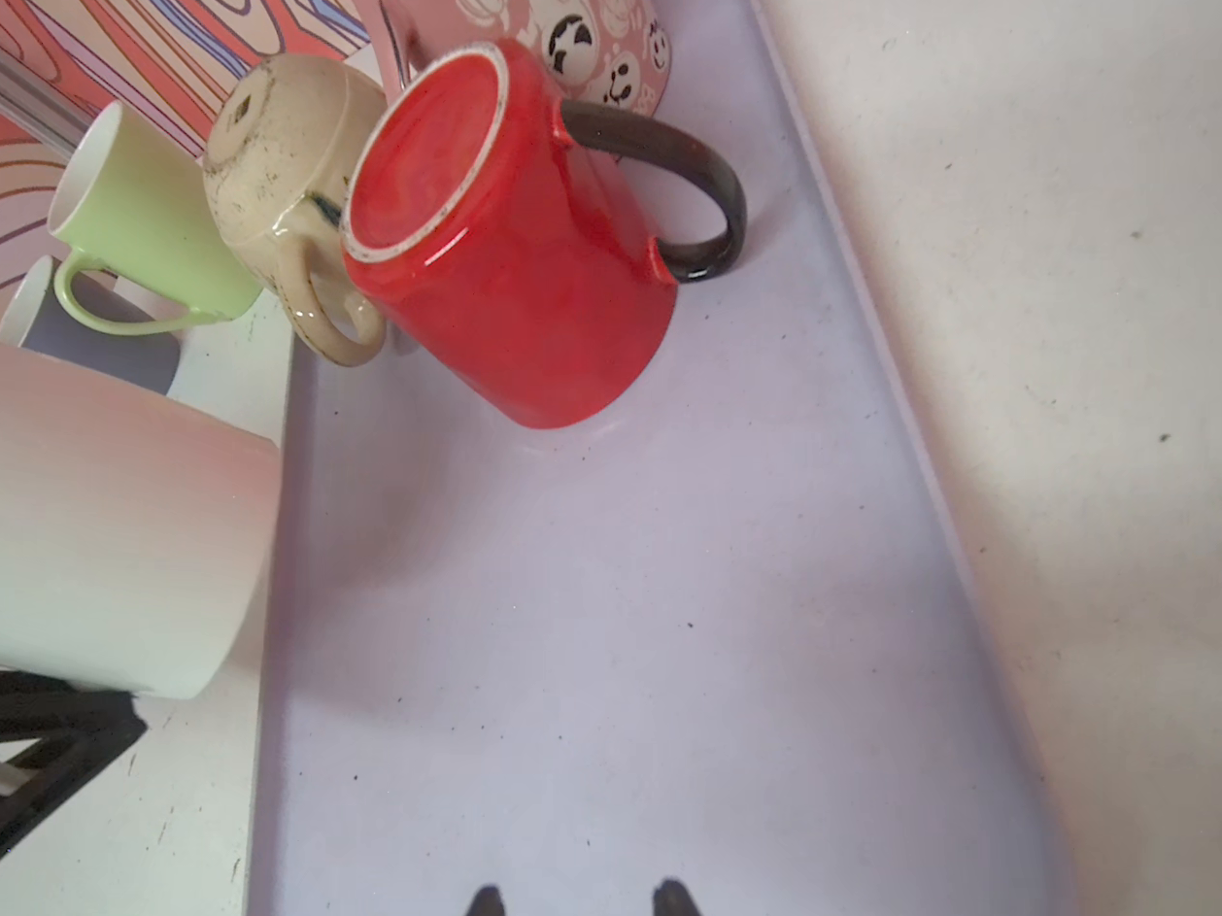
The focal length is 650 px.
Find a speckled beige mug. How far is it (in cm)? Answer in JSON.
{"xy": [278, 158], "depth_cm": 26.8}
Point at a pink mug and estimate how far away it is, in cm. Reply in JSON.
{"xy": [582, 16], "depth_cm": 23.0}
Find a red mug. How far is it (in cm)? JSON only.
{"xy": [530, 299], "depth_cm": 19.5}
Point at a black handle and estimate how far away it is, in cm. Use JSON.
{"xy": [705, 175], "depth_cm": 18.6}
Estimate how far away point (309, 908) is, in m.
0.248
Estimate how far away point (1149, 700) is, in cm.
13.5
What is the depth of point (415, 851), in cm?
22.8
